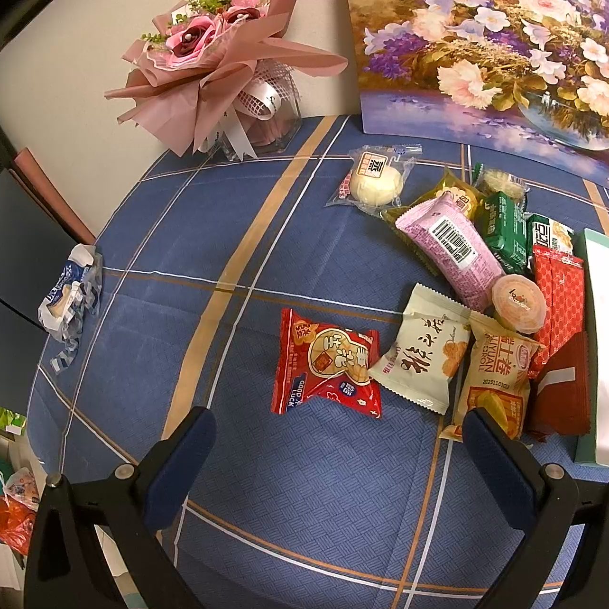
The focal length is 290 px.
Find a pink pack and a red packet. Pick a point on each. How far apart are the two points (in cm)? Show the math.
Pink pack: at (437, 226), depth ≈ 19.8 cm
Red packet: at (324, 360), depth ≈ 18.2 cm
Gap in the image plane ≈ 12.6 cm
Depth gap = 19.8 − 18.2 = 1.6 cm
Distance = √(gap in the image plane² + depth gap²) = √(12.6² + 1.6²) = 12.7 cm
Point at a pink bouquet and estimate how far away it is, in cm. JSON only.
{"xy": [213, 88], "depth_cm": 24.3}
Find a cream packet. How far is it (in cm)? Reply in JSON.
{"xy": [421, 363], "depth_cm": 19.9}
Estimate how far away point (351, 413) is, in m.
0.212
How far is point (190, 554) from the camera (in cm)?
17.1
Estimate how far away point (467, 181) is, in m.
0.298
